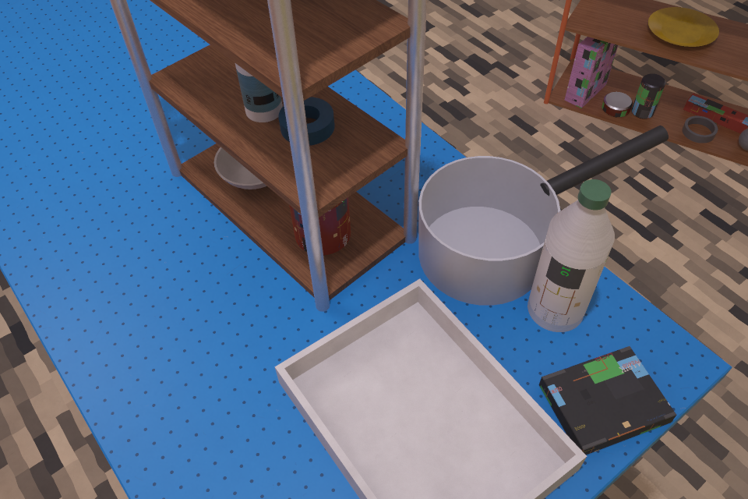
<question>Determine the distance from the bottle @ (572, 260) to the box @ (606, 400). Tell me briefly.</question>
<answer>Around 16.3 cm.</answer>
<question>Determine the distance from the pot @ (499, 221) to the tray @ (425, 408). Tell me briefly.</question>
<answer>Around 29.6 cm.</answer>
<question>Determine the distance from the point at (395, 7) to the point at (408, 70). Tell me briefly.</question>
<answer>Around 190.5 cm.</answer>
